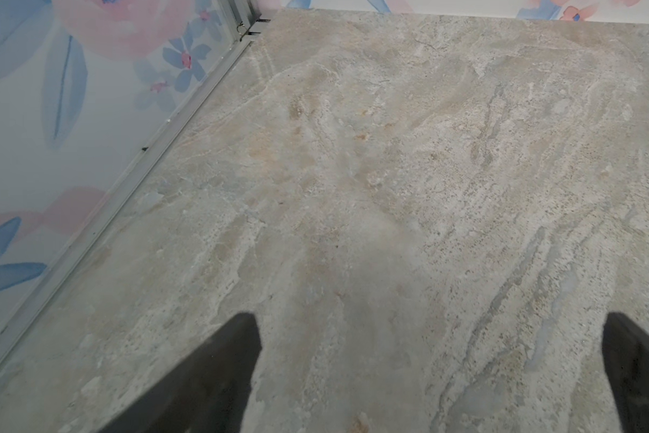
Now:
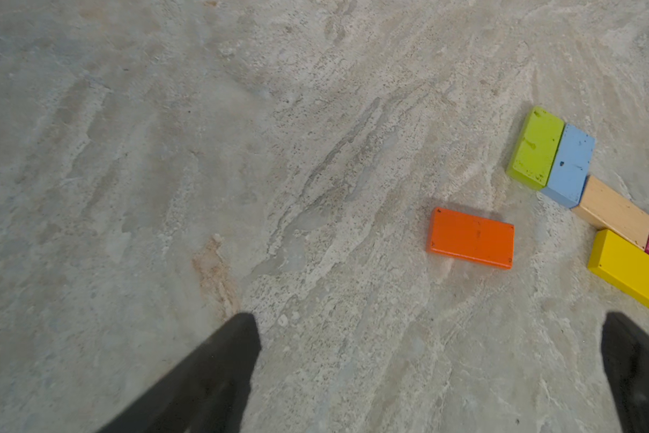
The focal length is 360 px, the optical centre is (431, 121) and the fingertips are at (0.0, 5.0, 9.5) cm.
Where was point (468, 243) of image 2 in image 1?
out of view
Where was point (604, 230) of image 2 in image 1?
out of view
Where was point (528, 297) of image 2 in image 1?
out of view
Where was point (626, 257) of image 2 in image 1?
out of view
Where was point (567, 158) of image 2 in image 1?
out of view
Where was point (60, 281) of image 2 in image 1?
out of view
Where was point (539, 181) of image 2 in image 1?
out of view
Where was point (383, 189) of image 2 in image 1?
[574, 355]
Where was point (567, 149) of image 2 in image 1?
out of view
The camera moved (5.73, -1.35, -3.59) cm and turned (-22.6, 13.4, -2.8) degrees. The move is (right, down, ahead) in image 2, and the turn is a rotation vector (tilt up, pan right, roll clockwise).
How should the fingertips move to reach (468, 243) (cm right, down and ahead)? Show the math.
Same point in image 1: out of view, so can't triangulate
Estimated depth ~ 24.9 cm
Right of the camera ~ 2.6 cm
Down from the camera ~ 7.8 cm
Offset = (right, down, depth) - fingertips = (2.6, 7.8, 24.9) - (0.0, 5.0, 9.5) = (2.6, 2.8, 15.4) cm
Between the fingers? no
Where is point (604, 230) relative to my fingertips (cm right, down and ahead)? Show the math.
Same point in image 1: out of view, so can't triangulate
Estimated depth ~ 27.6 cm
Right of the camera ~ 13.3 cm
Down from the camera ~ 7.8 cm
Offset = (right, down, depth) - fingertips = (13.3, 7.8, 27.6) - (0.0, 5.0, 9.5) = (13.3, 2.8, 18.1) cm
Between the fingers? no
